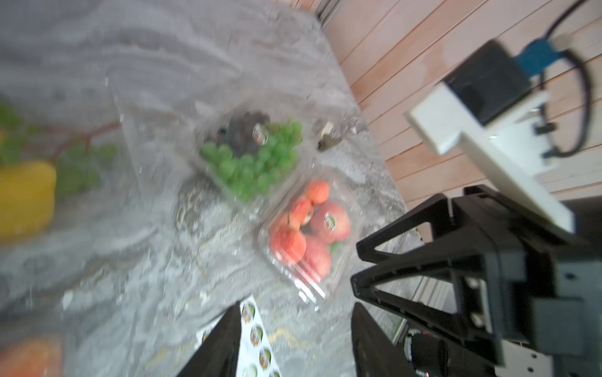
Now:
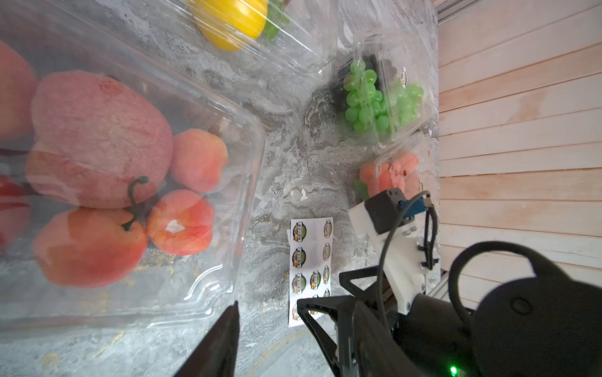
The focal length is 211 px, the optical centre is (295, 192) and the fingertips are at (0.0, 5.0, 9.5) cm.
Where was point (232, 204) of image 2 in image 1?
[108, 367]
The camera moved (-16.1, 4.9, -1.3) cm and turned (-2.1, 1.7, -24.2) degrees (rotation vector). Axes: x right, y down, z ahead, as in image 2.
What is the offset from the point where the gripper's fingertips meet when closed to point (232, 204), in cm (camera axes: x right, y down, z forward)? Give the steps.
In image 1: (108, 367)
Lens distortion: small
Corrected for the turn = (108, 367) rotated by (2.1, -1.7, 24.2) degrees = (46, 267)
Shift in x = 46 - 232 = -186 px
Pixels from centre = 46 - 295 = -249 px
Depth = (focal length × move right - pixels from centre × move ahead) / shift = (211 × (-16.1) - (-249) × (-1.3)) / (-186) = (-3397.1 - 323.7) / (-186) = -3720.8 / (-186) = 20.0 cm
Right of the camera = (x - centre x) × depth / focal length = (232 - 295) × 20.0 / 211 = -6.0 cm
Down from the camera = (y - centre y) × depth / focal length = (204 - 192) × 20.0 / 211 = 1.1 cm
From the fingertips = (right, down, depth) - fingertips = (-6.0, 1.1, 20.0) - (0.0, 5.0, 9.5) = (-6.0, -3.9, 10.5) cm
Between the fingers? no
